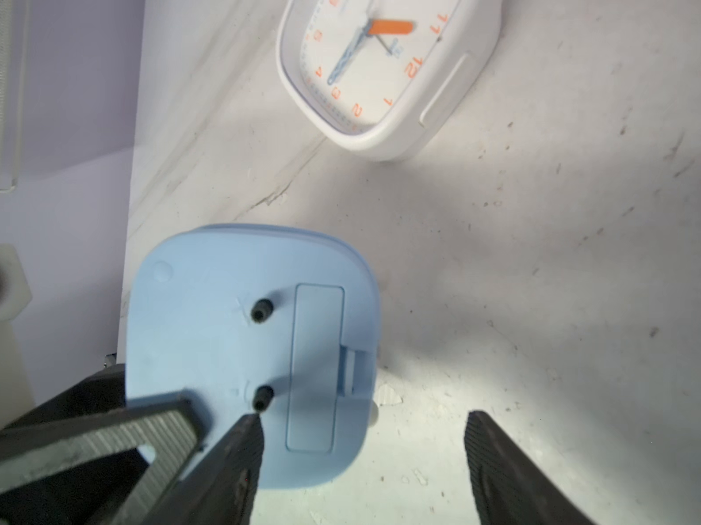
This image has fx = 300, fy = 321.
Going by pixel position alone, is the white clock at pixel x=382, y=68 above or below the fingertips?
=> above
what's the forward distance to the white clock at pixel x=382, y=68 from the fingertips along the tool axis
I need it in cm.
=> 9.3 cm
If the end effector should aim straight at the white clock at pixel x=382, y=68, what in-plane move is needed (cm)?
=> right by 0.9 cm / up by 9.9 cm
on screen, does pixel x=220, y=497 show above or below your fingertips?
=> below
